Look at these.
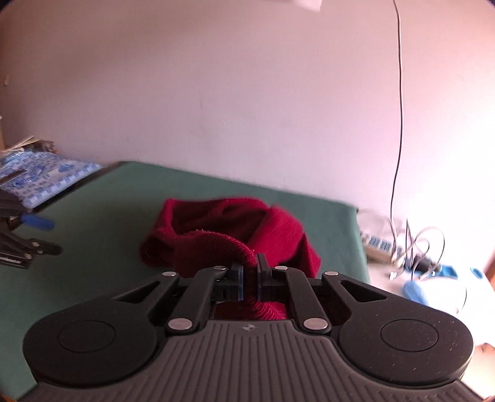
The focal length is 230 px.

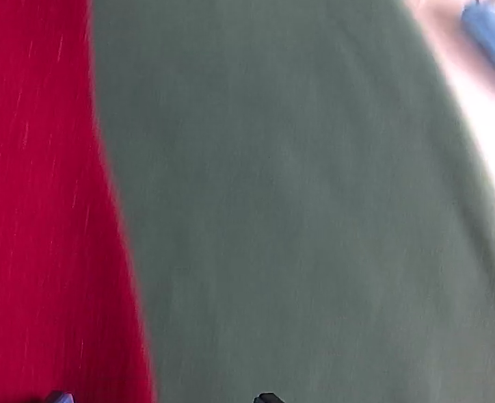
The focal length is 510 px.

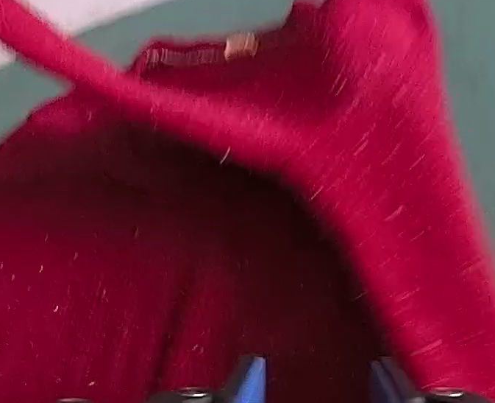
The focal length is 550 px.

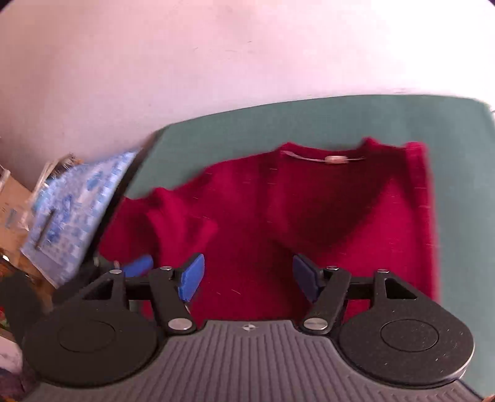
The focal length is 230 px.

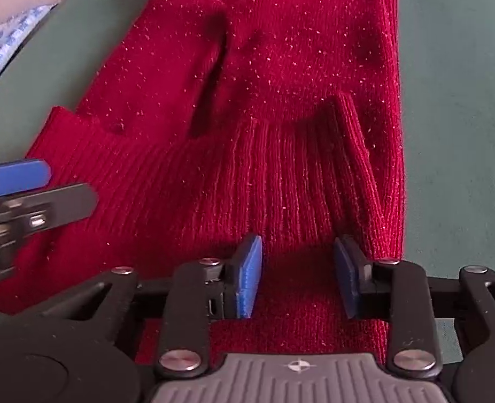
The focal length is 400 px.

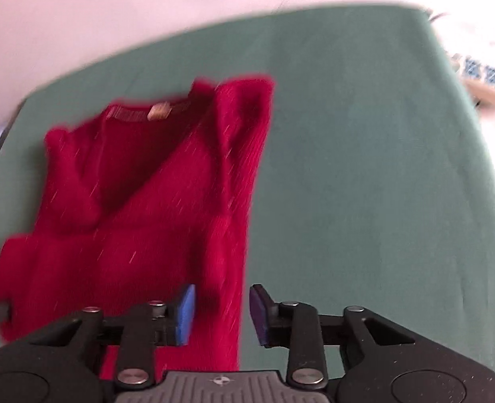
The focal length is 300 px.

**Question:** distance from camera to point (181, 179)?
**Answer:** The camera is separated from point (181, 179) by 23.5 centimeters.

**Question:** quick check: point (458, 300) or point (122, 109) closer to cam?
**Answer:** Looking at point (458, 300) and point (122, 109), the camera sits closer to point (458, 300).

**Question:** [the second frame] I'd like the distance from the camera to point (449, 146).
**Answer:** The depth of point (449, 146) is 27.4 centimeters.

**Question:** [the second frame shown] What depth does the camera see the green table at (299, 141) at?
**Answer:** The camera sees the green table at (299, 141) at a depth of 24.7 centimeters.

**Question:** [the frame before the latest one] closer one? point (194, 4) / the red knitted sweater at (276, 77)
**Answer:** Comparing point (194, 4) and the red knitted sweater at (276, 77), the smaller distance from the camera belongs to the red knitted sweater at (276, 77).

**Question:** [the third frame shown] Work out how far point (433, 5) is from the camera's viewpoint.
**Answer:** Relative to the camera, point (433, 5) sits at a depth of 41.8 centimeters.

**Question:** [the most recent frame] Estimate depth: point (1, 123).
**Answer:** The range from the camera to point (1, 123) is 56.4 centimeters.

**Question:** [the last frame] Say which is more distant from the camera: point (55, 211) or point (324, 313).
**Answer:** Of point (55, 211) and point (324, 313), the one with the larger depth is point (55, 211).

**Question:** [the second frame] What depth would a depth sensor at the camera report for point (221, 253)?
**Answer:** Looking through the camera, point (221, 253) is about 20.8 centimeters away.

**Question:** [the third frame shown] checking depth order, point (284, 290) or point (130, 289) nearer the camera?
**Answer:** Between point (284, 290) and point (130, 289), the one closer to the camera is point (284, 290).

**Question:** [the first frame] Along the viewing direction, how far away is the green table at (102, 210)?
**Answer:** The camera sees the green table at (102, 210) at a depth of 48.3 centimeters.

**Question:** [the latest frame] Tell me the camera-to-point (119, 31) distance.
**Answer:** Point (119, 31) has a depth from the camera of 38.7 centimeters.

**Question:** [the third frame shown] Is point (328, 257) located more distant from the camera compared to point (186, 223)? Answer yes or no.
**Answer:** no

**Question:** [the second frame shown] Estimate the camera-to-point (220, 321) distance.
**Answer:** Along the camera's viewing axis, point (220, 321) is 19.4 centimeters out.

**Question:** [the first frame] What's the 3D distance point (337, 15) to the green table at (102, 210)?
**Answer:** Point (337, 15) and the green table at (102, 210) are 79.2 centimeters apart.

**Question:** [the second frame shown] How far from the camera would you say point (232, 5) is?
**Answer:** Along the camera's viewing axis, point (232, 5) is 28.9 centimeters out.

